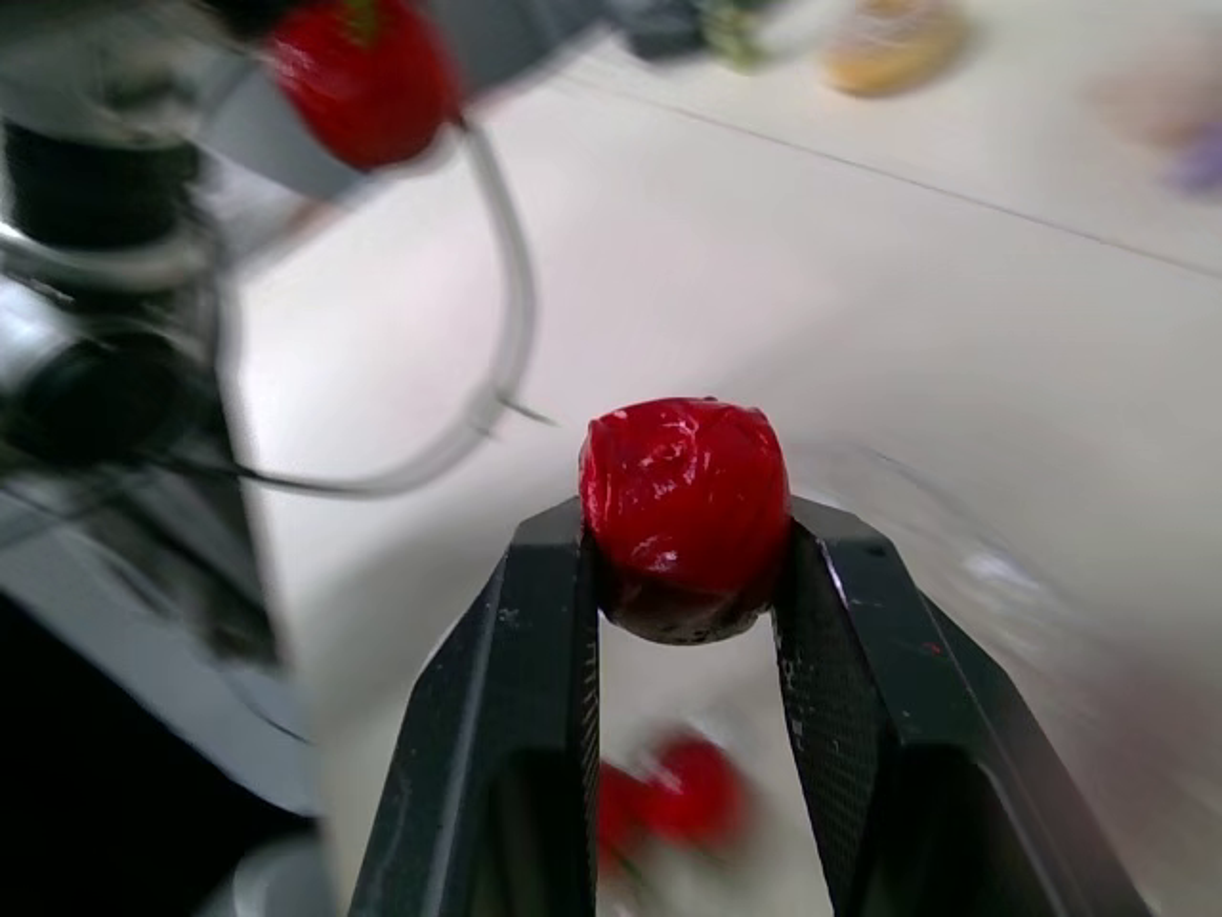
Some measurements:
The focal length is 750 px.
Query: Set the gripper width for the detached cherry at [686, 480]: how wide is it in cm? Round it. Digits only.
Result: 2
